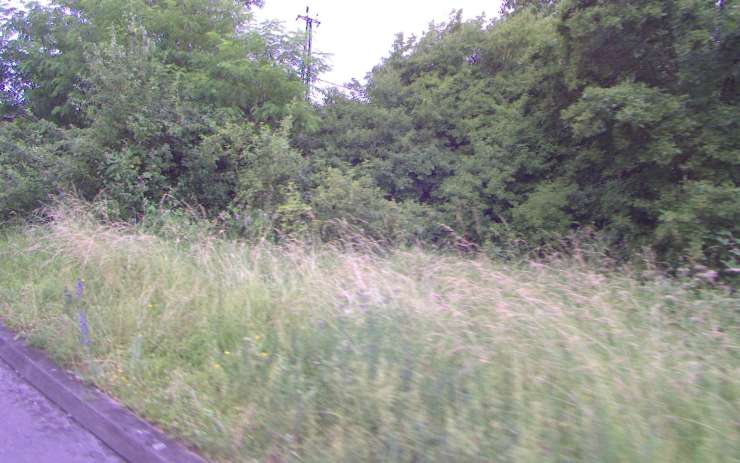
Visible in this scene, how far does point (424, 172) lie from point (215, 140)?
4.37 metres

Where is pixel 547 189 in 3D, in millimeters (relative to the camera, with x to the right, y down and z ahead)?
(3831, -861, 9836)

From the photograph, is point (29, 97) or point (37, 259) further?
point (29, 97)

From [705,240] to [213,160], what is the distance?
8598 mm

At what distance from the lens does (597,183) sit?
9.87 meters

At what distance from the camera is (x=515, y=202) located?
1014 cm

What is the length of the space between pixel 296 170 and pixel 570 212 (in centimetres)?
570

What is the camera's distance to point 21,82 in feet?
43.5

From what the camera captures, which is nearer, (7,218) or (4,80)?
(7,218)

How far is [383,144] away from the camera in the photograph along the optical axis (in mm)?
11040

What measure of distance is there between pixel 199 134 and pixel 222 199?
149 centimetres

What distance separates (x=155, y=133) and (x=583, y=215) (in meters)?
8.58

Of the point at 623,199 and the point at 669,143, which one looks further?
the point at 623,199

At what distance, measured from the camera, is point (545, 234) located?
895 cm

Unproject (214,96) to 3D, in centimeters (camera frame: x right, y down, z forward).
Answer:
(-338, -286, 1051)

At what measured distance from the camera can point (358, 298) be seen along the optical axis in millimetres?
4844

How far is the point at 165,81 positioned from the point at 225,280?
5349 millimetres

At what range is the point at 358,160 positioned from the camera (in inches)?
449

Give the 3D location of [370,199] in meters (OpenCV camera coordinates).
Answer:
(0.02, -0.54, 8.23)

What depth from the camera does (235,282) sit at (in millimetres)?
5425

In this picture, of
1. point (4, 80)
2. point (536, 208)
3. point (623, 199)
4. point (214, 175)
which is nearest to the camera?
point (623, 199)

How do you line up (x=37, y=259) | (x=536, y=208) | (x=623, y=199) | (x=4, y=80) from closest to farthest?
1. (x=37, y=259)
2. (x=623, y=199)
3. (x=536, y=208)
4. (x=4, y=80)

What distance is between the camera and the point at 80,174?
29.0 ft
